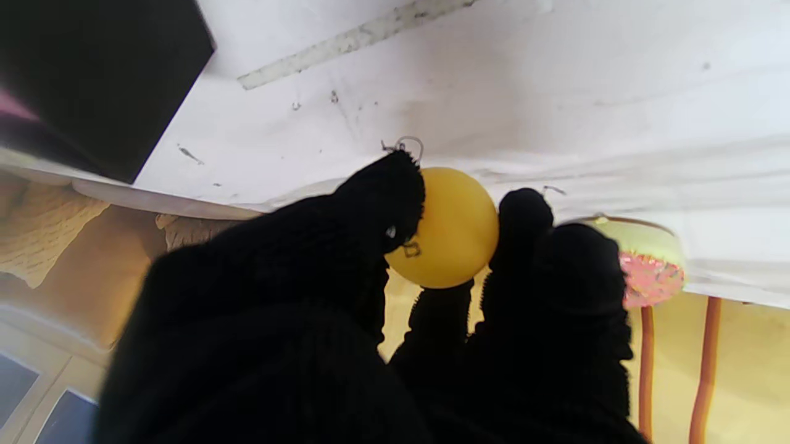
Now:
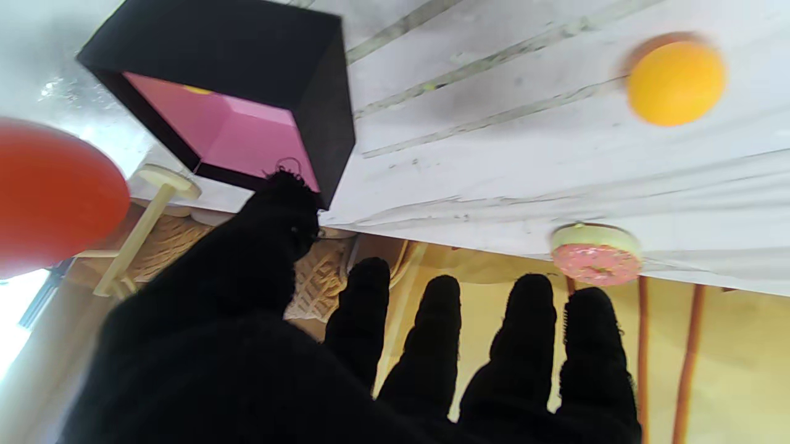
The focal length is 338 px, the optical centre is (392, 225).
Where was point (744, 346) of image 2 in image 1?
[769, 376]
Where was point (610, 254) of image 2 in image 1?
[651, 268]
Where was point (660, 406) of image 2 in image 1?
out of view
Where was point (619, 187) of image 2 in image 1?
[702, 158]
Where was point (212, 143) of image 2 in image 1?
out of view
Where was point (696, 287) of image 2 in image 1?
[710, 300]
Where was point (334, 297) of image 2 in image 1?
hidden
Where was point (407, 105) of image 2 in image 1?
out of view
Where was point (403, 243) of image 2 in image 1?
hidden
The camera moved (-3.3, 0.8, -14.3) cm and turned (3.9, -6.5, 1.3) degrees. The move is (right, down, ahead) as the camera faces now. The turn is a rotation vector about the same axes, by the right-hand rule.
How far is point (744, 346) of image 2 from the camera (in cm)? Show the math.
In image 1: (769, 376)
Lens distortion: too large to triangulate
Depth by eye ≈ 40.4 cm
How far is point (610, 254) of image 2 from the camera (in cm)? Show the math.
In image 1: (651, 268)
Lens distortion: small
With the camera's turn undone = (651, 268) rotated by (-3.9, 6.5, -1.3) degrees = (723, 290)
Parallax in x = 723 - 610 = 113 px
Pixels from centre = 723 - 392 = 331 px
Depth = (focal length × move right - pixels from centre × move ahead) / parallax = (338 × (-3.3) - 331 × (-14.3)) / 113 = (-1115.4 - (-4733.3)) / 113 = 3617.9 / 113 = 32.0 cm
